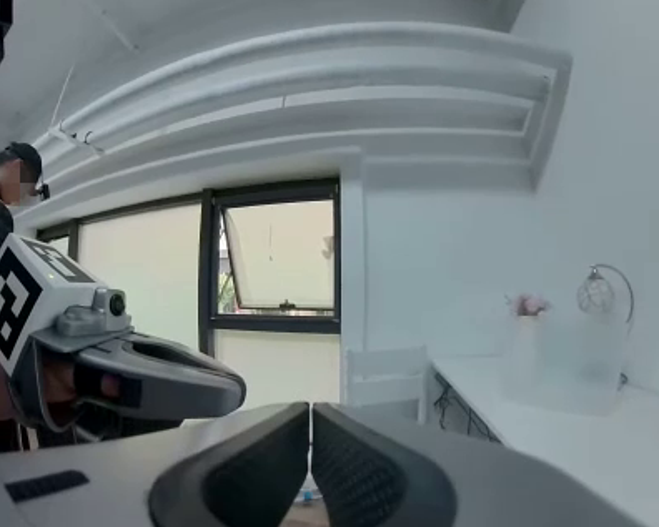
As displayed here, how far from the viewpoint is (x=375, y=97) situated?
44.56 inches

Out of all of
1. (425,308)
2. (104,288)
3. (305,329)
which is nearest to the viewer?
(104,288)

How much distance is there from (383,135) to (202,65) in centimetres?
92.2

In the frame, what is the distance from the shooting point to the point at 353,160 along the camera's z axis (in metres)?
1.229

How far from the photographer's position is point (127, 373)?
4.51 inches

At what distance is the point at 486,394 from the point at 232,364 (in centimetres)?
143.6

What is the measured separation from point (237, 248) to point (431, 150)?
1284 millimetres

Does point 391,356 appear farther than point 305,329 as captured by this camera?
No

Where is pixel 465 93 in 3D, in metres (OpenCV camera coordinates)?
(0.678, -0.847, 1.067)

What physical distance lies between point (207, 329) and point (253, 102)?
136.3cm

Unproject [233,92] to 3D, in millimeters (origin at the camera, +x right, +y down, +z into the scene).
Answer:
(-425, -804, 1007)

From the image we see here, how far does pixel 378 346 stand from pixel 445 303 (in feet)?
1.243

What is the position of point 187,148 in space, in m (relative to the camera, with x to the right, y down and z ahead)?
(-0.882, -0.745, 1.389)

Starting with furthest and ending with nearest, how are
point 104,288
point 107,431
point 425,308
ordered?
point 425,308
point 104,288
point 107,431

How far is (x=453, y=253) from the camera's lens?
1165 millimetres

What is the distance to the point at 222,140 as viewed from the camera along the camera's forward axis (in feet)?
4.480

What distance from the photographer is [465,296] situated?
1.137 meters

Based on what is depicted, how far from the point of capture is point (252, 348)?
149.2 cm

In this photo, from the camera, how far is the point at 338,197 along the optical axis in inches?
57.39

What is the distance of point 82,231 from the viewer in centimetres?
183.1

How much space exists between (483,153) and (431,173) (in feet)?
1.080

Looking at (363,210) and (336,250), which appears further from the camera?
(336,250)

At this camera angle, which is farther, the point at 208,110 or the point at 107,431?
the point at 208,110
